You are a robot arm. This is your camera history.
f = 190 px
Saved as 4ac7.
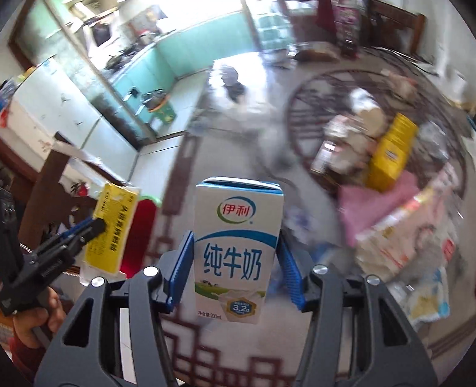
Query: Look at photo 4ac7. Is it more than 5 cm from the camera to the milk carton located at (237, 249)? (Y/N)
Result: Y
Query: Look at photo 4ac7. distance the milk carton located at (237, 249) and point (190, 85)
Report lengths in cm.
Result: 260.7
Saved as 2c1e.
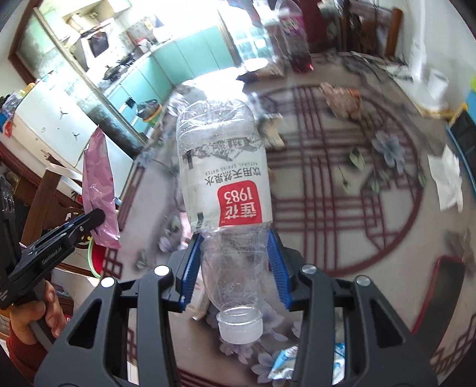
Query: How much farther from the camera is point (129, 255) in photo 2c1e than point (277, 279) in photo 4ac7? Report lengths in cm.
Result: 11.8
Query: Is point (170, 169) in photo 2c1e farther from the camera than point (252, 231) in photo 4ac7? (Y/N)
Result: Y
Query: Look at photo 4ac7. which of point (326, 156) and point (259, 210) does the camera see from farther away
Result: point (326, 156)
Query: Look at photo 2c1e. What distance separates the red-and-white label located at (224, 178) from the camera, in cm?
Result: 10.2
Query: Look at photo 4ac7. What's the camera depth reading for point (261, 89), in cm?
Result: 40.0
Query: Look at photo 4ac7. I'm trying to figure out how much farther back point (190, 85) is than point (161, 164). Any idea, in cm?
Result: 60.7
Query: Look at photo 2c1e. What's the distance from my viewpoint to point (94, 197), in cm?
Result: 17.8
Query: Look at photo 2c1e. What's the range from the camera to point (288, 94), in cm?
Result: 39.7
